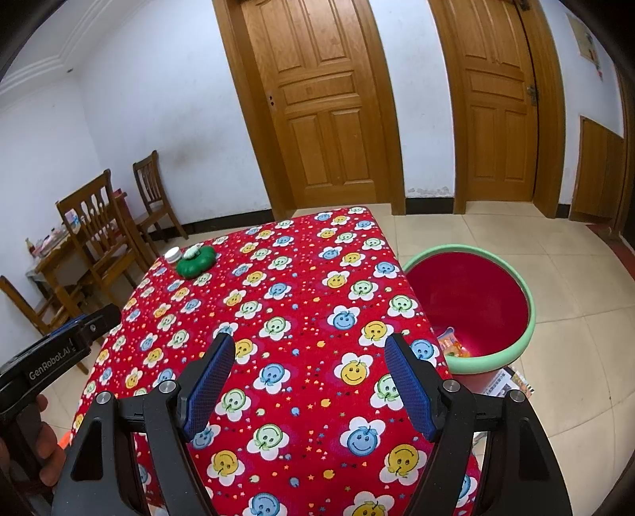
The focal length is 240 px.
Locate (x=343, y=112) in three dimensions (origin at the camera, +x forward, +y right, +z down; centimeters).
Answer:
(141.7, 21.6, -108.9)

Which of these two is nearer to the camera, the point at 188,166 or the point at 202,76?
the point at 202,76

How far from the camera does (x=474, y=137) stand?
1.264 metres

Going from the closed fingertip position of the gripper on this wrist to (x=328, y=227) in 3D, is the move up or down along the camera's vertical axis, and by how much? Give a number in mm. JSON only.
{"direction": "up", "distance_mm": 125}

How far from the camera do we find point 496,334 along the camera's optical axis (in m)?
0.369

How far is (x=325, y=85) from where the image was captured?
4.325ft

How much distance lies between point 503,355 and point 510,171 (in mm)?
1916

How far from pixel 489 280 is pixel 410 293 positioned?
0.207m

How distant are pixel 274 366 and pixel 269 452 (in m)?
0.099

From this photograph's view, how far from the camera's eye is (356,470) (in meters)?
0.151

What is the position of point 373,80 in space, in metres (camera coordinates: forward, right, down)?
(1.204, 0.399, -1.242)

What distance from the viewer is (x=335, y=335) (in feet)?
0.899

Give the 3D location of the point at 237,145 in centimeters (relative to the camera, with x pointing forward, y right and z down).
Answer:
(153.7, -53.6, -90.8)

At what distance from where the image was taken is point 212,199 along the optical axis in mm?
1889

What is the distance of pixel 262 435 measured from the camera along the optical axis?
19.2 cm

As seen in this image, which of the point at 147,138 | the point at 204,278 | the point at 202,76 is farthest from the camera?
the point at 147,138

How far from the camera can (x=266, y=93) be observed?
4.678 feet

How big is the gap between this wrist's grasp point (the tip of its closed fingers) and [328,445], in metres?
0.125

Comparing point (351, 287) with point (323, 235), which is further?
point (323, 235)

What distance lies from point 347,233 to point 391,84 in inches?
48.78

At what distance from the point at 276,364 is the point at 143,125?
7.757ft

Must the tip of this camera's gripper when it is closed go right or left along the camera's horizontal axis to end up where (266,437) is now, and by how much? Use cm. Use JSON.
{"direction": "left", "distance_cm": 4.4}

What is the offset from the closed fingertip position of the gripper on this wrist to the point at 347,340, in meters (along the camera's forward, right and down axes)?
(0.134, 0.038, 0.040)

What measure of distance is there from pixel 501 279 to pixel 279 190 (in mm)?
1665

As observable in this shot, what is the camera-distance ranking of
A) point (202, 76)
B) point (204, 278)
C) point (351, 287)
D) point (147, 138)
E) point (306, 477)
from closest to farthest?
point (306, 477)
point (351, 287)
point (204, 278)
point (202, 76)
point (147, 138)

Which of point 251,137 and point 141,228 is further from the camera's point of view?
point 141,228

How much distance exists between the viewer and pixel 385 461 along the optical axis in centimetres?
15.1
